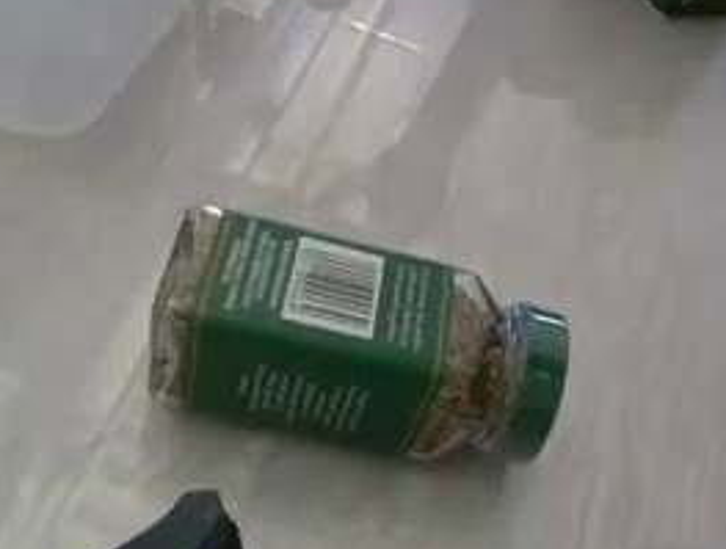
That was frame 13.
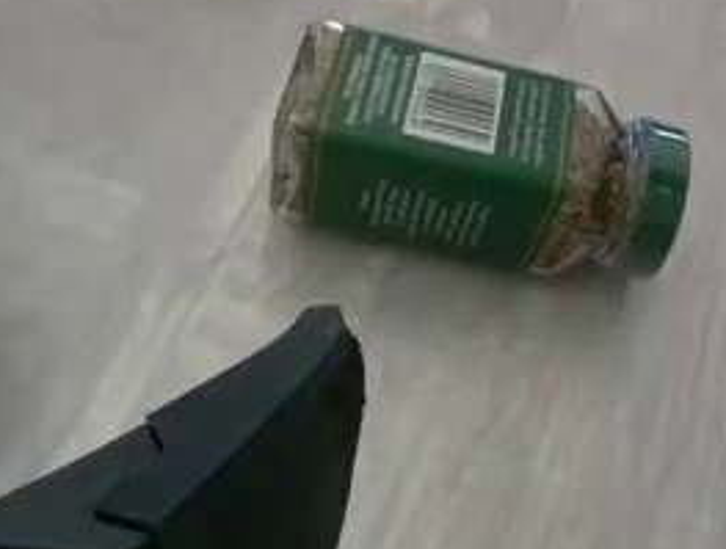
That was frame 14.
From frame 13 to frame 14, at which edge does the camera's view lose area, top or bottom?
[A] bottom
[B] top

[B] top

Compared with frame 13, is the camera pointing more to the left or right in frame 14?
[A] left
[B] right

[A] left

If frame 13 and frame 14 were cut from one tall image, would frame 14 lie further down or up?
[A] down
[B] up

[A] down

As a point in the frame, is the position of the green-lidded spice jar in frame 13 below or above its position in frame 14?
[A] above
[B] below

[B] below

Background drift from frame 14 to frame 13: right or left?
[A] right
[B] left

[B] left

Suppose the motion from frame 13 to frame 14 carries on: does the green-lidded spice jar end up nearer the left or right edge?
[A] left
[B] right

[B] right

